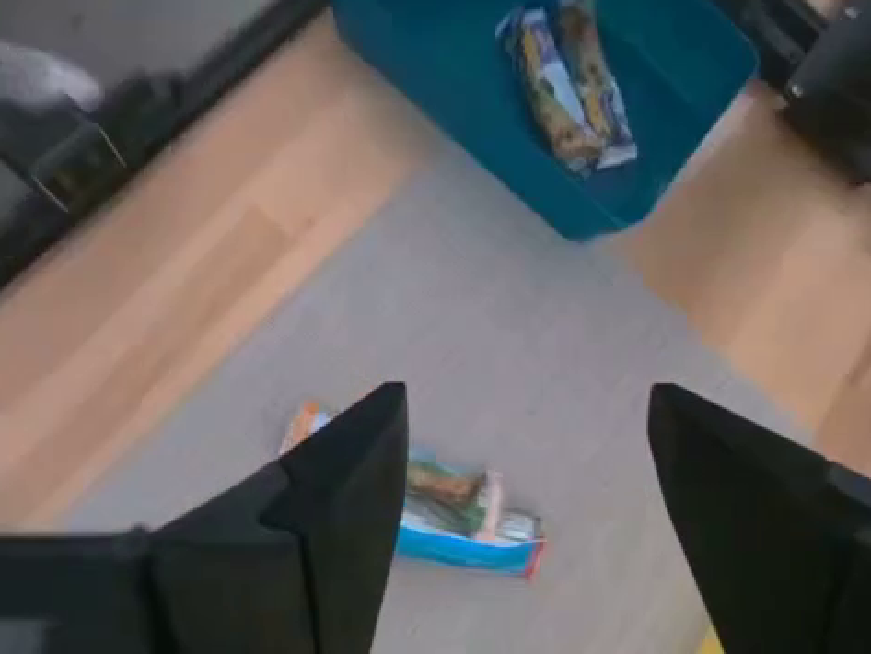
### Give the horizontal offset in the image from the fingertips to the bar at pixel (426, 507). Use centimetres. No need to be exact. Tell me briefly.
Best guess: 3 centimetres to the left.

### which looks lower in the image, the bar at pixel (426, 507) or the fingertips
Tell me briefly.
The bar at pixel (426, 507) is lower in the image.

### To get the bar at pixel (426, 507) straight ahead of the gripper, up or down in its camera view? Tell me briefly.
In the picture, down.

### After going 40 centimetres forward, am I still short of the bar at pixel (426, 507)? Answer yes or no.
No.

